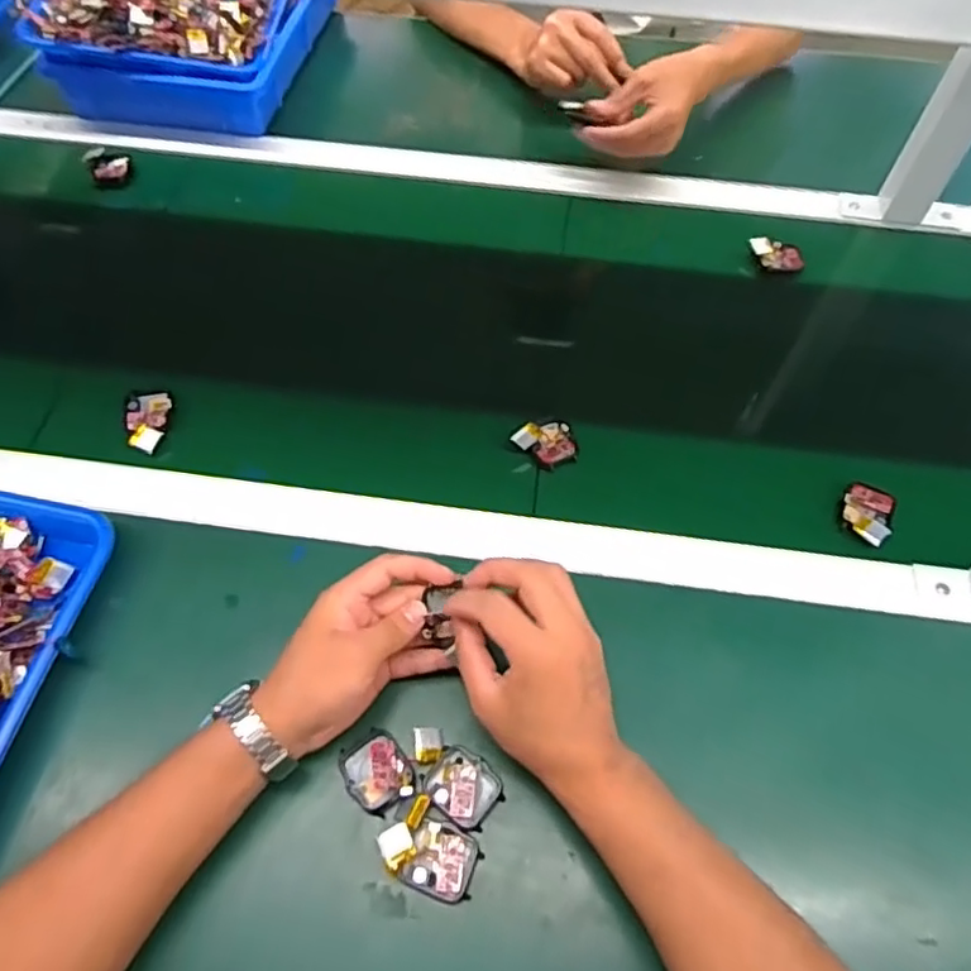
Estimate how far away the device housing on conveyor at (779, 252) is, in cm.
72.4
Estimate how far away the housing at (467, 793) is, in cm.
45.9
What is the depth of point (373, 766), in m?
0.450
